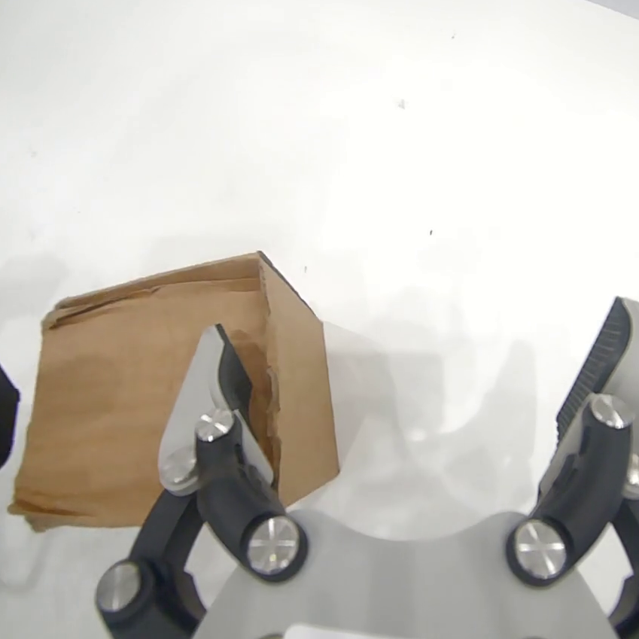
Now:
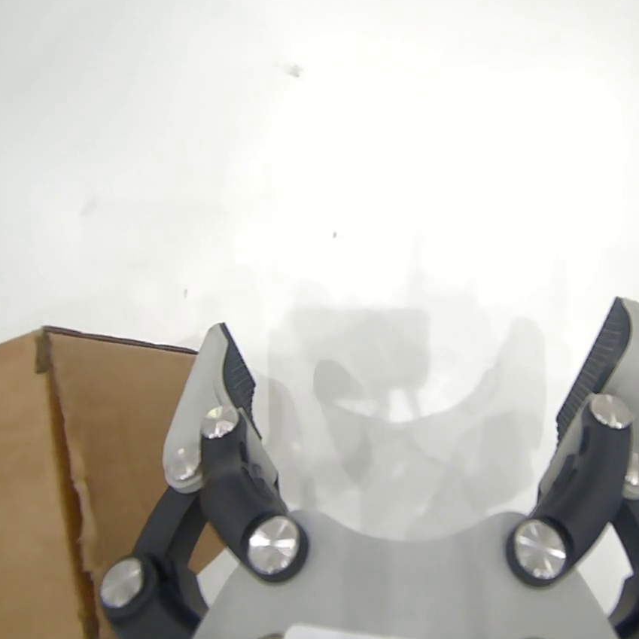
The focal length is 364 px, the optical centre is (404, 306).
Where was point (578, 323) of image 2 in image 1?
hidden
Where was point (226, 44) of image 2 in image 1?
[345, 80]
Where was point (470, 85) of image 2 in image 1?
[548, 123]
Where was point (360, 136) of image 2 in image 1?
[454, 158]
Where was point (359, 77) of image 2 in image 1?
[454, 112]
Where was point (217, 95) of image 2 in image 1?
[336, 119]
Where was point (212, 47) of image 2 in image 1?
[333, 81]
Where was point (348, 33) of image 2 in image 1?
[446, 77]
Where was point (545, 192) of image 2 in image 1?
[613, 213]
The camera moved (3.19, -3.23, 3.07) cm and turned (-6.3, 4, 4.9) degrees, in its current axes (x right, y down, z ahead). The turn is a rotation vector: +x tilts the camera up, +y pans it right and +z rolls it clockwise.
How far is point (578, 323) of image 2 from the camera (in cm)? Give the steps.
In image 1: hidden, so can't triangulate
Depth by eye ≈ 18.0 cm
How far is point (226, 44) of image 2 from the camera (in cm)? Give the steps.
In image 1: (345, 80)
Lens distortion: too large to triangulate
Depth by eye ≈ 21.4 cm
